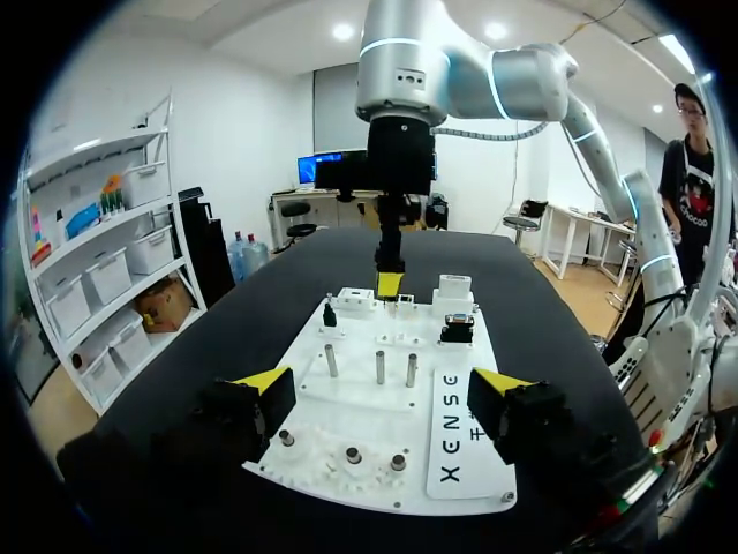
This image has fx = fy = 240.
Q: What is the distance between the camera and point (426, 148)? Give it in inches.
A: ~7.8 in
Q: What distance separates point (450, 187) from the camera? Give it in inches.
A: ~114.2 in
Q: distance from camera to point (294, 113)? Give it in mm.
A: ~2508 mm
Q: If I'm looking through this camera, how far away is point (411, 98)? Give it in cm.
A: ~16.8 cm
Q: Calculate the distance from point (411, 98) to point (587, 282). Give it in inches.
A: ~126.7 in
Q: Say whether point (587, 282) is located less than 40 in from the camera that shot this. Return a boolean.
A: False
